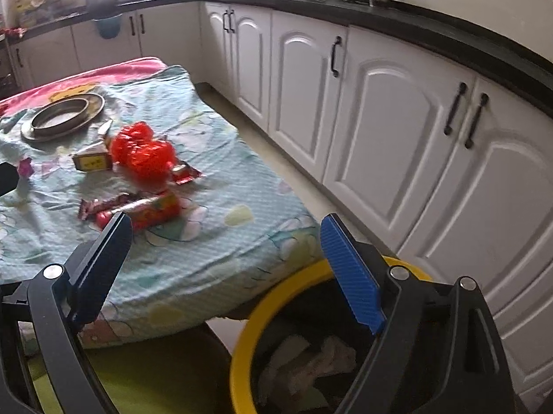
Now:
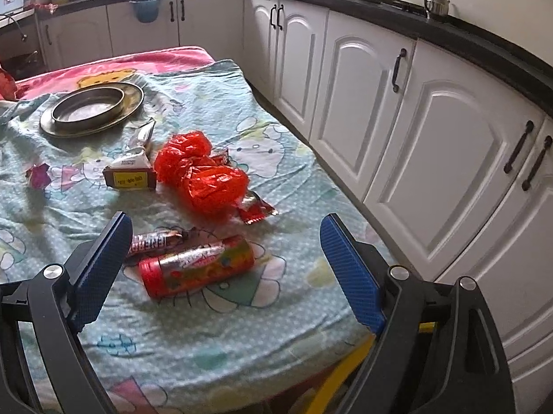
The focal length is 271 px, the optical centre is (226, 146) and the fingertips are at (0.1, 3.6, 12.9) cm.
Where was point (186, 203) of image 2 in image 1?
[134, 174]
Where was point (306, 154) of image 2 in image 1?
[231, 132]
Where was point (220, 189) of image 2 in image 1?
[152, 157]
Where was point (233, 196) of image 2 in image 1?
[163, 161]
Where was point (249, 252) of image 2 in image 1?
[176, 200]
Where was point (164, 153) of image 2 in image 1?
[116, 139]
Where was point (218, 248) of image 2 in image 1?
[152, 199]
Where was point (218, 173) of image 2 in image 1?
[151, 146]
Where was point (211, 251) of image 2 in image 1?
[147, 201]
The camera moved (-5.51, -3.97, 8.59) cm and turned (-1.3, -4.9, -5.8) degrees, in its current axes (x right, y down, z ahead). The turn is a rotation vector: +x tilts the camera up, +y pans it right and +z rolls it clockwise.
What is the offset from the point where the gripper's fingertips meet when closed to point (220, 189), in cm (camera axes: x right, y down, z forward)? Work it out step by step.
Same point in image 1: (152, 157)
Lens distortion: small
Without the rotation = (152, 157) rotated by (1.3, 4.9, 5.8) degrees = (176, 144)
Shift in y = 144 - 189 = -45 px
Pixels from centre = 144 - 146 = -2 px
Depth = (focal length · move down - pixels from centre · move ahead) / shift = (271 · (-3.97) - (-2) · 8.59) / (-45) = (-1075.87 - (-17.18)) / (-45) = -1058.69 / (-45) = 23.5 cm
Right of the camera ≈ -0.5 cm
Down from the camera ≈ 3.9 cm
Offset = (right, down, depth) - fingertips = (-0.5, 3.9, 23.5) - (0.1, 3.6, 12.9) = (-0.6, 0.3, 10.6) cm
If I closed now, would that point be between the fingertips? no
